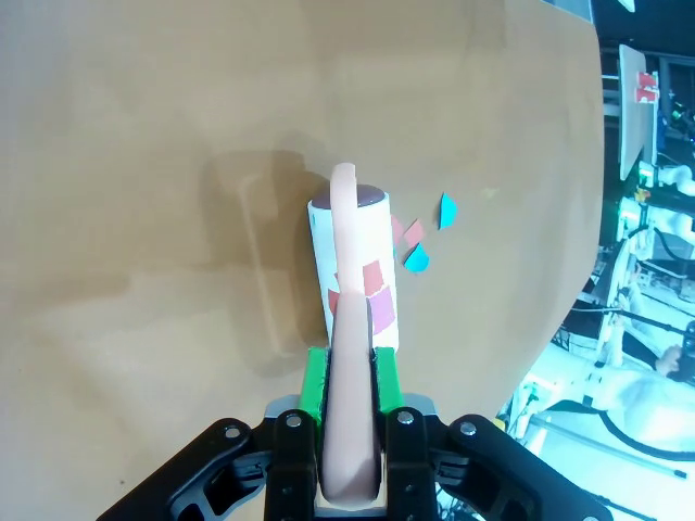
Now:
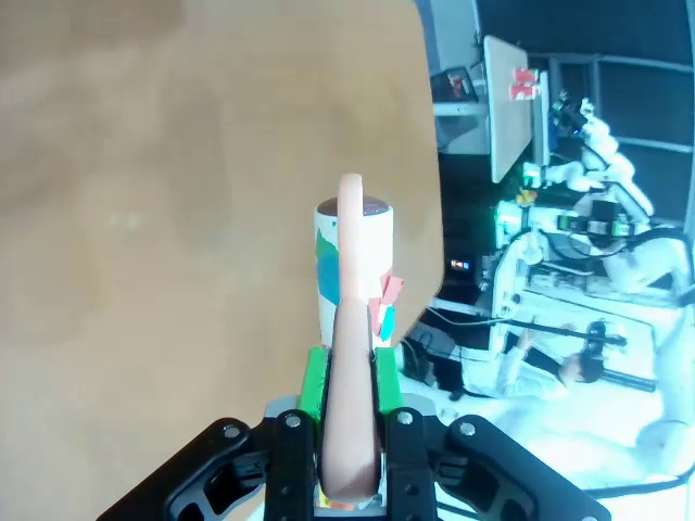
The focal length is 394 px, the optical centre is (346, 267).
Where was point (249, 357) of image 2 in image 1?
[514, 304]
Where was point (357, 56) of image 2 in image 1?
[575, 78]
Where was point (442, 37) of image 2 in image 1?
hidden
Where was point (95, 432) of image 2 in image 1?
[439, 352]
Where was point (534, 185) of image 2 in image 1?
[648, 184]
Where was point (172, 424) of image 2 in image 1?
[472, 350]
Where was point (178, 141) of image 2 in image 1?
[512, 138]
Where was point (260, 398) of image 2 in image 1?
[509, 338]
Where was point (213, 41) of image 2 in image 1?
[524, 64]
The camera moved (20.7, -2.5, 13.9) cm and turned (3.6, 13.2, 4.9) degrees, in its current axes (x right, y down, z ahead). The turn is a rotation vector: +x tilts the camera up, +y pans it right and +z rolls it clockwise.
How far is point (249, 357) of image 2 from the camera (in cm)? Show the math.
In image 1: (514, 304)
Lens distortion: too large to triangulate
Depth by eye ≈ 38.2 cm
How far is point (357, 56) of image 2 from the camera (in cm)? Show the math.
In image 1: (575, 78)
Lens distortion: too large to triangulate
Depth by eye ≈ 47.1 cm
